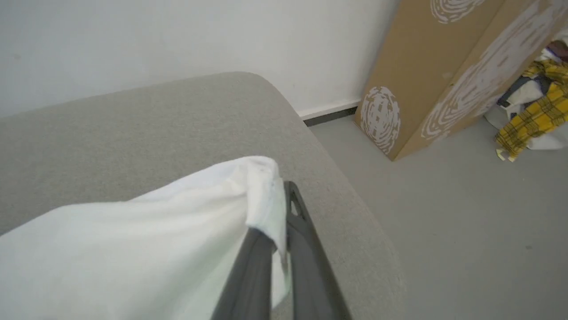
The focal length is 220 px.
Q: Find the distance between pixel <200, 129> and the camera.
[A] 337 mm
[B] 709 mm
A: A
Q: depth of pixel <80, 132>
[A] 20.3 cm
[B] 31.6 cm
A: B
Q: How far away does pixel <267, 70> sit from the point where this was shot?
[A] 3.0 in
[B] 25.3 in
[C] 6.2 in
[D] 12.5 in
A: B
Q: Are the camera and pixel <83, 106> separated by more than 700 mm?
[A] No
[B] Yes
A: A
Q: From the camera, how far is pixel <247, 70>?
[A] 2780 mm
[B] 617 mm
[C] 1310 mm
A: B
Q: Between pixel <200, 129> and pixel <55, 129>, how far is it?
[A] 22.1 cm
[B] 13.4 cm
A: A
